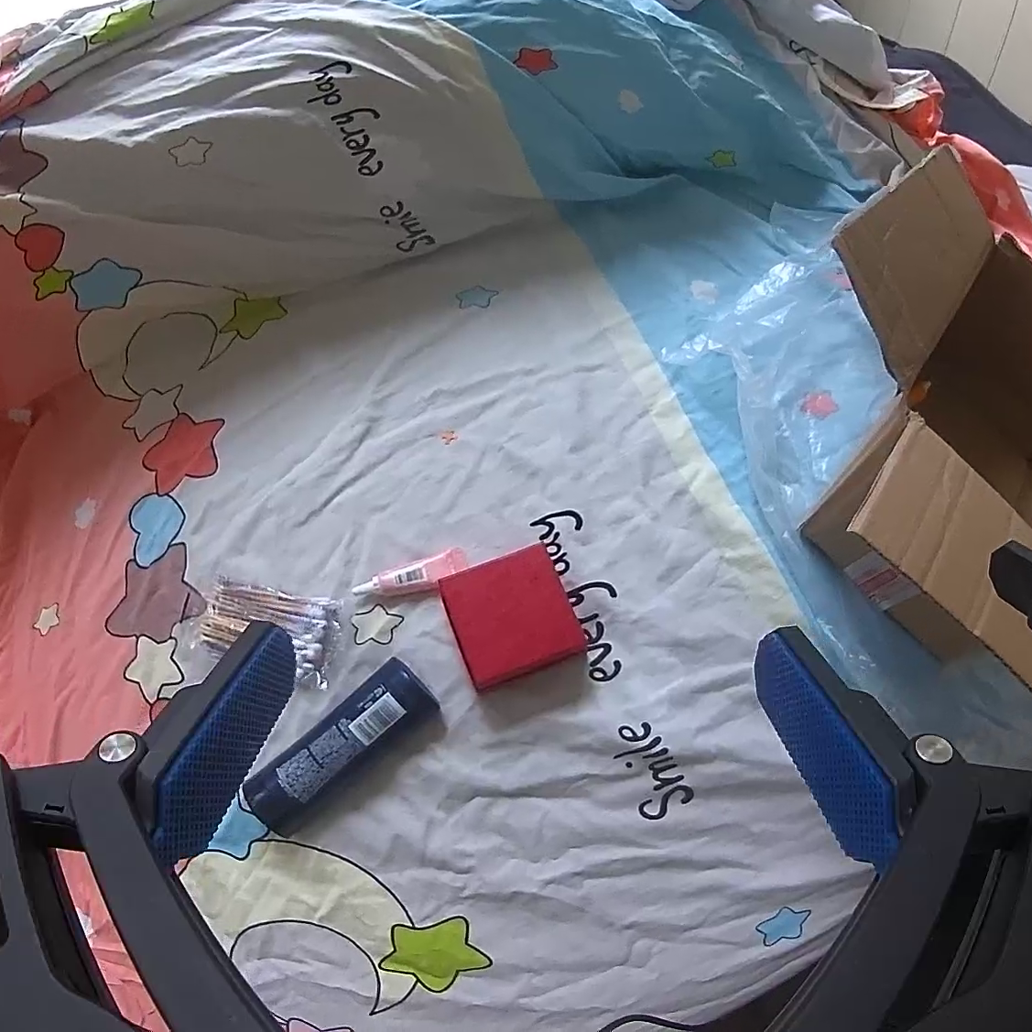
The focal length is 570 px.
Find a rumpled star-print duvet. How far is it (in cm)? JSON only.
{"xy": [327, 145], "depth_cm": 38.1}
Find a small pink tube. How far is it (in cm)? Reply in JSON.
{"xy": [409, 577], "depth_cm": 35.0}
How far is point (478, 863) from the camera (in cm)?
27.2
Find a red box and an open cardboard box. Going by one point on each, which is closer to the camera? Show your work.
Red box: pixel (512, 616), depth ≈ 31.3 cm
Open cardboard box: pixel (986, 429), depth ≈ 38.2 cm
Depths: 31.3 < 38.2
Closer: red box
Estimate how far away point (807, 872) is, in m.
0.253
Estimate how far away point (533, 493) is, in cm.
38.5
